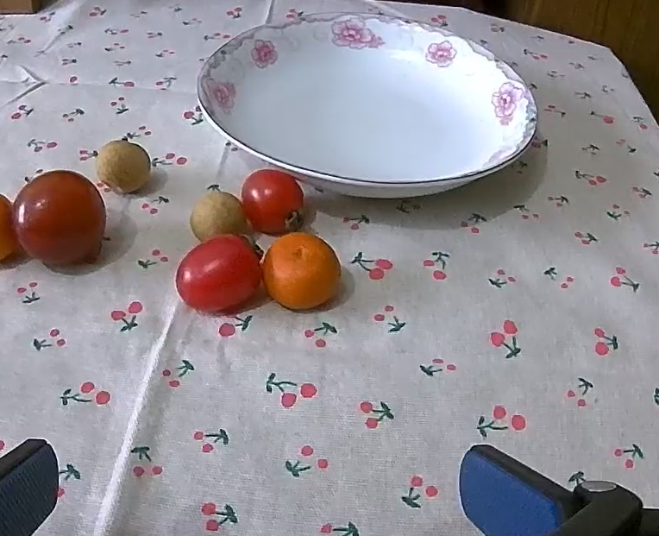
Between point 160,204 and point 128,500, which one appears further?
point 160,204

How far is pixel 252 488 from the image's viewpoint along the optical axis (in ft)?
0.685

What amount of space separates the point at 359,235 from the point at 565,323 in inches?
4.07

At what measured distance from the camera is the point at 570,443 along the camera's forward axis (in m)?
0.226

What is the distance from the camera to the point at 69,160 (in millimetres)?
332

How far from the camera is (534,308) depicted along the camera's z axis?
27.4cm

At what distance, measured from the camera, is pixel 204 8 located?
47.6cm

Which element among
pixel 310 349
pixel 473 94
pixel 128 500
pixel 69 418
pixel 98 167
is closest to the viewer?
pixel 128 500

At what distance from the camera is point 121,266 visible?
279 mm

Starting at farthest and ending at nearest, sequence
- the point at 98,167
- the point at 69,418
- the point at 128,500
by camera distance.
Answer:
the point at 98,167, the point at 69,418, the point at 128,500

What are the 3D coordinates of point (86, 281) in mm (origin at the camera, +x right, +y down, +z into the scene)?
(-107, 6, 270)

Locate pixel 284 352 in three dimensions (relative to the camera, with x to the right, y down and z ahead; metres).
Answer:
(-0.018, 0.033, 0.249)

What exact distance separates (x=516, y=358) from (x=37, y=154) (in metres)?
0.275

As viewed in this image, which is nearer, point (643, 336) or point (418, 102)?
point (643, 336)

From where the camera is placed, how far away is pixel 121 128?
0.356 m

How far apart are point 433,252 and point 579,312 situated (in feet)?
0.239

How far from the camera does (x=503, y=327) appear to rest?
26.5cm

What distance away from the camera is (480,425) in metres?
0.231

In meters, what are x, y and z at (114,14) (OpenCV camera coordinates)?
(-0.168, -0.206, 0.465)

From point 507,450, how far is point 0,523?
18.0 centimetres

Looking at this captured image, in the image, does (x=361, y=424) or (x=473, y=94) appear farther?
(x=473, y=94)

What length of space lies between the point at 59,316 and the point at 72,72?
8.59 inches

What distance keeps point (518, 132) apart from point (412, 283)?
0.358 feet
